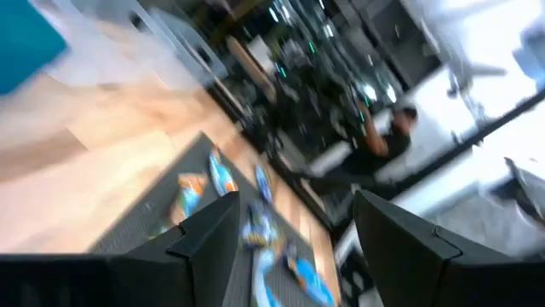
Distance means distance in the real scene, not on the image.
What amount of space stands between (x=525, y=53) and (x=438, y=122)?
94.2 cm

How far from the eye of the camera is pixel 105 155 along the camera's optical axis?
296 millimetres

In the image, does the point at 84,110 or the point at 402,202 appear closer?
the point at 84,110

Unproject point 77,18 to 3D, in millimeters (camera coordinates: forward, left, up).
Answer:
(412, 297, 209)

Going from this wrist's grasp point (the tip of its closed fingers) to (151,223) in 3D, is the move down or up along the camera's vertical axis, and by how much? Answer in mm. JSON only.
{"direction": "down", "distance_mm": 52}

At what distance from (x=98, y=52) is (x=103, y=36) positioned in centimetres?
5.8

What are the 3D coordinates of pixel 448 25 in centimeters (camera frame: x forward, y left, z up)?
(277.0, -176.5, 133.2)

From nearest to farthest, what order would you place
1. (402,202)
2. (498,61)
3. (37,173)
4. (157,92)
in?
(37,173) → (157,92) → (402,202) → (498,61)

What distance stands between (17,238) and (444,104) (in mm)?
3499

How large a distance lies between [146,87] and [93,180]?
0.795 ft

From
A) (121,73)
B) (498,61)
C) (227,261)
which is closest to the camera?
(227,261)

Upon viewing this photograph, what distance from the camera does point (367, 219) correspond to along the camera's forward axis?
9.3 centimetres

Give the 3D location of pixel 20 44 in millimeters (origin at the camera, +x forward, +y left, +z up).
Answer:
(237, 221, 97)

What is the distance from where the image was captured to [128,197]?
288 millimetres

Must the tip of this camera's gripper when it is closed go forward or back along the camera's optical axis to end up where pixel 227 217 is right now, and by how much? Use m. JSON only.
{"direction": "back", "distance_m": 0.024}

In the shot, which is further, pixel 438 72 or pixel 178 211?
pixel 438 72

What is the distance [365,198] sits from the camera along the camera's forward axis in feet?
0.32

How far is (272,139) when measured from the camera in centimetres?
76.7

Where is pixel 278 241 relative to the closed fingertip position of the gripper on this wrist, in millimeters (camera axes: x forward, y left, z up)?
(358, 3, -125)

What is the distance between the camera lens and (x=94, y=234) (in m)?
0.23

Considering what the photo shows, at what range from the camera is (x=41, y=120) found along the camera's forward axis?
0.26 meters

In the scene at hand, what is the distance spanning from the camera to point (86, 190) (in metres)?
0.25

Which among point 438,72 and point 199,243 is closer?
point 199,243

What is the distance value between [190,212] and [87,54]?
0.26 meters

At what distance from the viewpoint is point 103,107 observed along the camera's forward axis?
0.34m

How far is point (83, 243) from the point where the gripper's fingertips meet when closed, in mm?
207

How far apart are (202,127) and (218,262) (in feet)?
1.60
